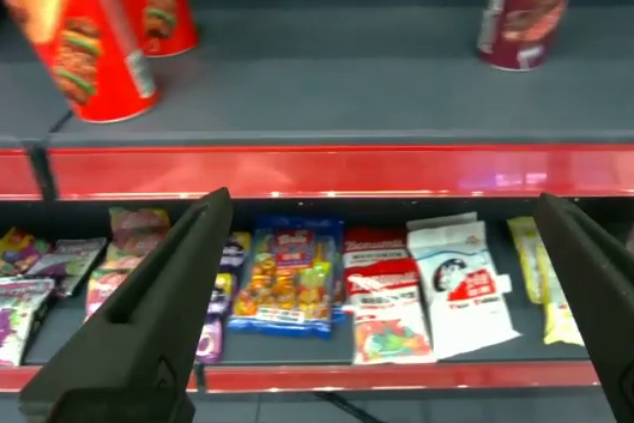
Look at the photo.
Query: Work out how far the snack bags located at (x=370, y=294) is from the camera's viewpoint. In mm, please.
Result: About 636 mm
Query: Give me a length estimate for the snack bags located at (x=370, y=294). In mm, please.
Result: About 162 mm
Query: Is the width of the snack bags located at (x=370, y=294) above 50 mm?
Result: Yes
